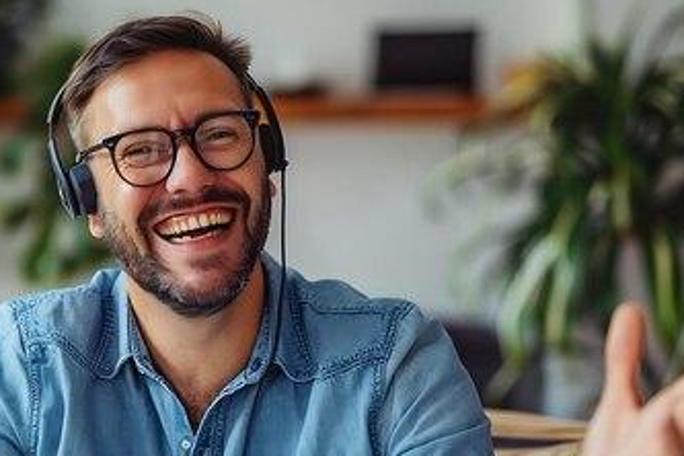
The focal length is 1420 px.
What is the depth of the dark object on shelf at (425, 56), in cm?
318.9
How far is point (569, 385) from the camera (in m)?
2.97
